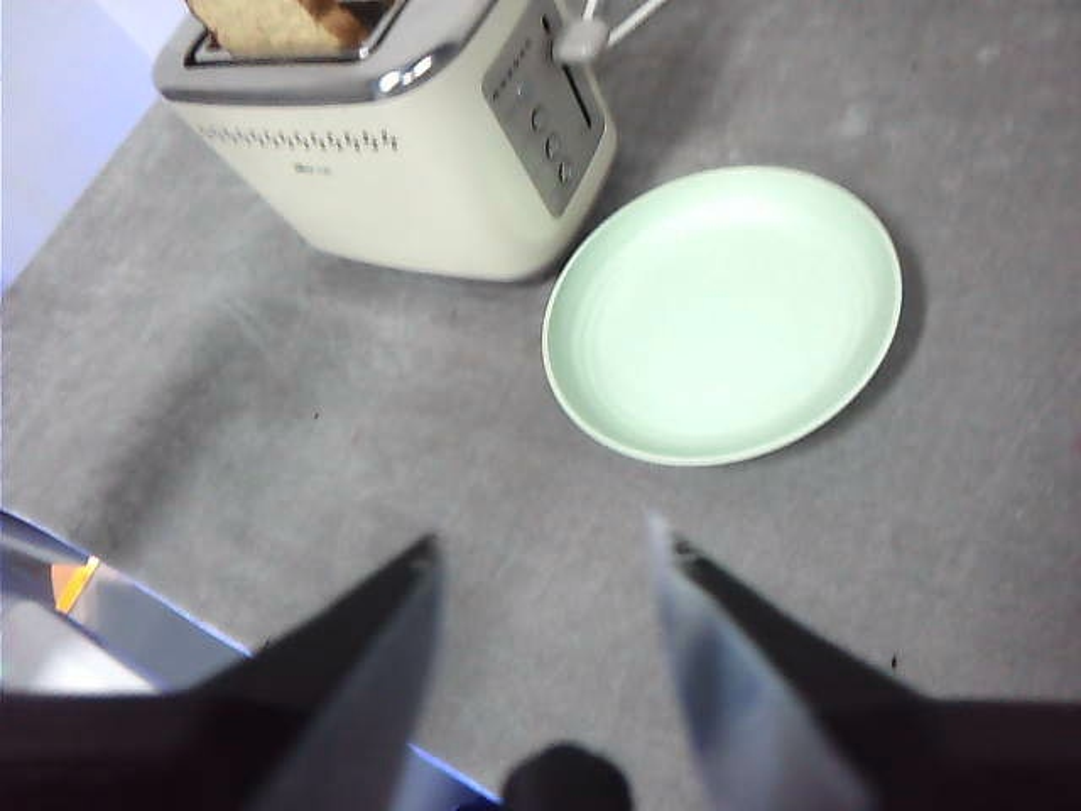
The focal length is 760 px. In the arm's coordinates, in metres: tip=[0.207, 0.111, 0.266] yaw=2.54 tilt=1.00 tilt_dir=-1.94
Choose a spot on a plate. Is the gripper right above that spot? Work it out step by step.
Plate: at (722, 316)
Where the gripper would land: (744, 772)
Offset right in the picture ≈ 0.023 m, after correcting for the viewing angle (in raw pixels, the point is left of the landing spot)
Offset up in the picture ≈ 0.227 m
Picture right, in the arm's axes = (cos(yaw), sin(yaw)) = (cos(2.54), sin(2.54)) = (-0.824, 0.566)
Picture up, in the arm's axes = (-sin(yaw), cos(yaw)) = (-0.566, -0.824)
Move = offset right × picture right + offset up × picture up = 0.023 × (-0.824, 0.566) + 0.227 × (-0.566, -0.824) = (-0.147, -0.174) m
New position = tip + move = (0.207, 0.111) + (-0.147, -0.174) = (0.060, -0.063) m
Length of the move = √((-0.147)² + (-0.174)²) = 0.228 m
Lined up (within 0.02 m)? 0.228 ≥ 0.02, so no
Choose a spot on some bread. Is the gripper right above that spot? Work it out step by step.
Bread: at (254, 29)
Where the gripper would land: (744, 772)
Offset right in the picture ≈ -0.193 m
Offset up in the picture ≈ 0.354 m
Picture right, in the arm's axes = (cos(yaw), sin(yaw)) = (cos(2.54), sin(2.54)) = (-0.824, 0.566)
Picture up, in the arm's axes = (-sin(yaw), cos(yaw)) = (-0.566, -0.824)
Move = offset right × picture right + offset up × picture up = -0.193 × (-0.824, 0.566) + 0.354 × (-0.566, -0.824) = (-0.041, -0.401) m
New position = tip + move = (0.207, 0.111) + (-0.041, -0.401) = (0.166, -0.290) m
Length of the move = √((-0.041)² + (-0.401)²) = 0.403 m
Lined up (within 0.02 m)? 0.403 ≥ 0.02, so no
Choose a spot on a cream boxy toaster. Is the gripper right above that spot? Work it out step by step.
Cream boxy toaster: at (445, 151)
Where the gripper would land: (744, 772)
Offset right in the picture ≈ -0.099 m
Offset up in the picture ≈ 0.284 m
Picture right, in the arm's axes = (cos(yaw), sin(yaw)) = (cos(2.54), sin(2.54)) = (-0.824, 0.566)
Picture up, in the arm's axes = (-sin(yaw), cos(yaw)) = (-0.566, -0.824)
Move = offset right × picture right + offset up × picture up = -0.099 × (-0.824, 0.566) + 0.284 × (-0.566, -0.824) = (-0.079, -0.290) m
New position = tip + move = (0.207, 0.111) + (-0.079, -0.290) = (0.128, -0.179) m
Length of the move = √((-0.079)² + (-0.290)²) = 0.301 m
Lined up (within 0.02 m)? 0.301 ≥ 0.02, so no
